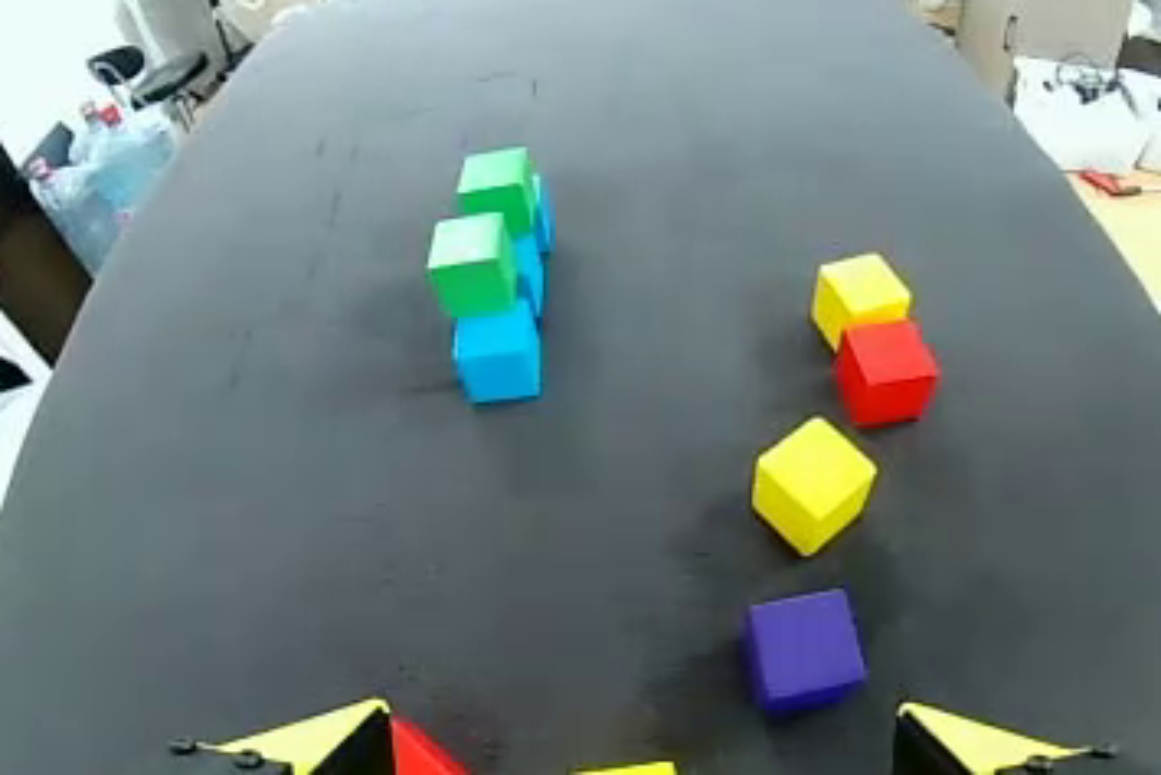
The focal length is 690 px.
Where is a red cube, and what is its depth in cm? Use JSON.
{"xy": [887, 367], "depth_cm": 24.7}
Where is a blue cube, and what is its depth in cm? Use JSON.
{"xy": [495, 351], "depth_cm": 26.4}
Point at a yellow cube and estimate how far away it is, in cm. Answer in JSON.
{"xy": [815, 479], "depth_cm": 22.4}
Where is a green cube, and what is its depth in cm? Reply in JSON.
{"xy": [472, 250], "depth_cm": 25.3}
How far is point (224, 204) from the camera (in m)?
0.409
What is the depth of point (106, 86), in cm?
144.9
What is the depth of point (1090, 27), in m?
1.407
